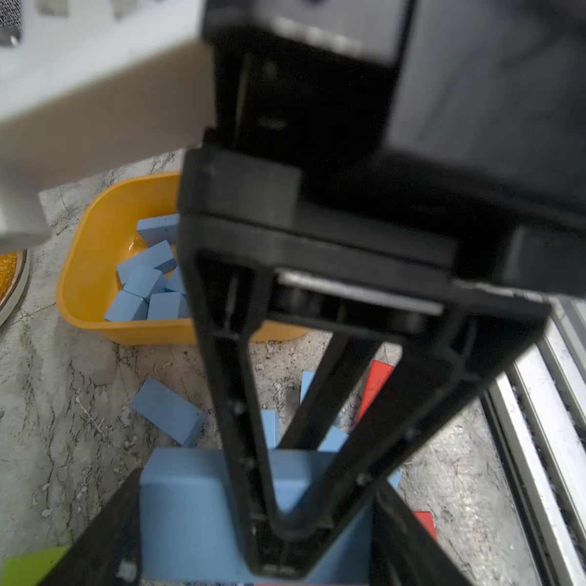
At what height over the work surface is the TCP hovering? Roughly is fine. approx. 16cm
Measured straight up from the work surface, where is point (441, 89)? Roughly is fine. approx. 24cm
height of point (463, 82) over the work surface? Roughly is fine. approx. 24cm
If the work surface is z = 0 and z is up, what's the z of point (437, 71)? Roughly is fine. approx. 24cm
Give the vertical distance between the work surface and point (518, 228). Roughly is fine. approx. 23cm
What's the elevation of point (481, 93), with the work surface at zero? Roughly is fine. approx. 24cm
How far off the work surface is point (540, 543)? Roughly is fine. approx. 0cm
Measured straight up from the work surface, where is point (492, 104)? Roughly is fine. approx. 24cm
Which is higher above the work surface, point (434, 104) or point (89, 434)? point (434, 104)
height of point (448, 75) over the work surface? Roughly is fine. approx. 24cm
